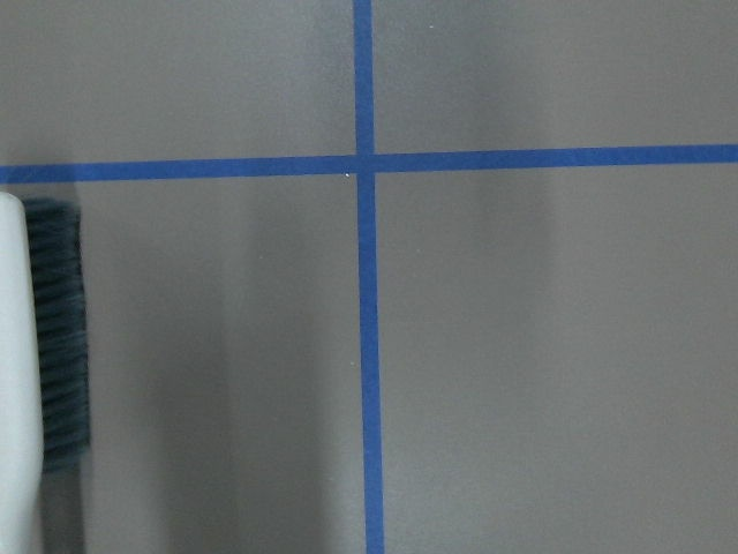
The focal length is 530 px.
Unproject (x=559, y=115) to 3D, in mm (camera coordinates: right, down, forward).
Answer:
(103, -86, 289)

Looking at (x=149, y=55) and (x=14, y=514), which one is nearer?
(x=14, y=514)

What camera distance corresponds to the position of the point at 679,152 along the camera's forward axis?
0.287 metres

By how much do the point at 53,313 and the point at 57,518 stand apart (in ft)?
0.378

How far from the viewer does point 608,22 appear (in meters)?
0.288

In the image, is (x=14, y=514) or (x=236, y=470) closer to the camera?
(x=14, y=514)

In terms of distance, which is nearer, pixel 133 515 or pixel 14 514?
pixel 14 514

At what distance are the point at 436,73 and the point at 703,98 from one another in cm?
14.5

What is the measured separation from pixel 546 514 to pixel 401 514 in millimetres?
78

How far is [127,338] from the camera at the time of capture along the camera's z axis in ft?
0.968

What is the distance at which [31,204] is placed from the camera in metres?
0.293

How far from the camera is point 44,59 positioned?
0.966ft

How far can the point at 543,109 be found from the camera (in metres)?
0.289

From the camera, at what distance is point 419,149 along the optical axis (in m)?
0.291

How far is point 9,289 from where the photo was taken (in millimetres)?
248

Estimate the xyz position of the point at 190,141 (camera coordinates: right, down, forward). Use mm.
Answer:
(-99, -74, 293)

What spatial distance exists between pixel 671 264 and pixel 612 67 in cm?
11.1

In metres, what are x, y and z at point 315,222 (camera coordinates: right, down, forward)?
(-0.030, -0.029, 0.292)

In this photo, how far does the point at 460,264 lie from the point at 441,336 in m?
0.040

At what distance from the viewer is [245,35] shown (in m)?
0.292

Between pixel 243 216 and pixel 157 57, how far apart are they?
10.0 cm
